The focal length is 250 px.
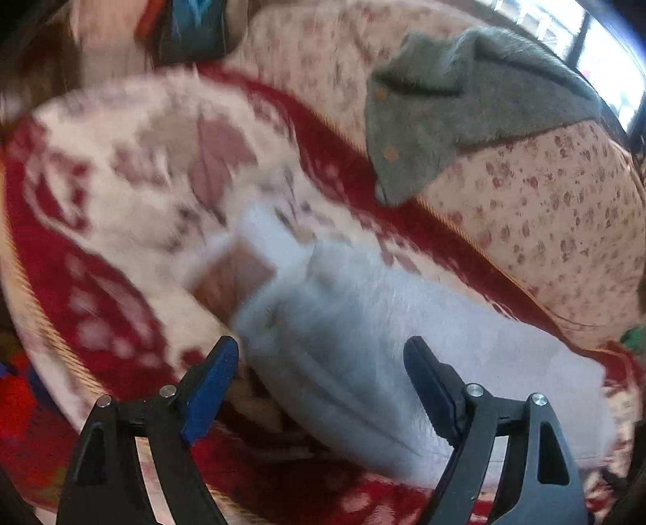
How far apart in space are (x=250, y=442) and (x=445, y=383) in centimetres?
12.6

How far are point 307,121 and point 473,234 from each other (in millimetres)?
363

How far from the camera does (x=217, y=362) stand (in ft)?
0.29

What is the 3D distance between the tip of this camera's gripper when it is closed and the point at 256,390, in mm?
70

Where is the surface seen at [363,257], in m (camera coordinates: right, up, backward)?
(0.031, 0.010, -0.179)

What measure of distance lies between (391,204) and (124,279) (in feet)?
1.26

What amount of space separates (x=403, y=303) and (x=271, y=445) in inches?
5.27

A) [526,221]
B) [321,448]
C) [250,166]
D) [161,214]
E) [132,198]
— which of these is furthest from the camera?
[526,221]

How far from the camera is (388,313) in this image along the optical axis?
0.16 m

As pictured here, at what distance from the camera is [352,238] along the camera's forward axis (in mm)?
319

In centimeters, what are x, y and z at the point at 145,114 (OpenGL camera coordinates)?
(-19.8, 17.7, -18.4)

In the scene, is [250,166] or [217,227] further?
[250,166]

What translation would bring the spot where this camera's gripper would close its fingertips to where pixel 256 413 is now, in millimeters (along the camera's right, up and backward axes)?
(-43, -60, -12)

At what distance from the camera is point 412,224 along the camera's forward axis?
0.40 m

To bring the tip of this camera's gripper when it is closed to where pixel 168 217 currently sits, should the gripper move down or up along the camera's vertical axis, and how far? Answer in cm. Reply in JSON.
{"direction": "up", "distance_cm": 8.2}

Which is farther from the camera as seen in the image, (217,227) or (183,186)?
(217,227)

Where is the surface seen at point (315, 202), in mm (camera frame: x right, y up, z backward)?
(-8, 99, -350)

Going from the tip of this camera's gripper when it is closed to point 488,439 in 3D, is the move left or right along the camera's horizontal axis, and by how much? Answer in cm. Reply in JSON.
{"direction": "right", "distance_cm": 4.7}

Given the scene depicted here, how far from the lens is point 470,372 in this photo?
16.5cm

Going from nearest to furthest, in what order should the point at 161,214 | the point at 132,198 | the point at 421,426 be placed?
the point at 421,426 → the point at 132,198 → the point at 161,214

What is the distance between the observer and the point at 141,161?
0.17m

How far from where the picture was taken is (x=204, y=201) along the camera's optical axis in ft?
0.72

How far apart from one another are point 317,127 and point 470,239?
34.4cm

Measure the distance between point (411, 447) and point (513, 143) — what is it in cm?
54.6

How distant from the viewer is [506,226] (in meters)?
0.38

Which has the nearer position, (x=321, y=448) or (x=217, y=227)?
(x=321, y=448)

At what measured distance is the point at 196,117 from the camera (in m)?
0.22
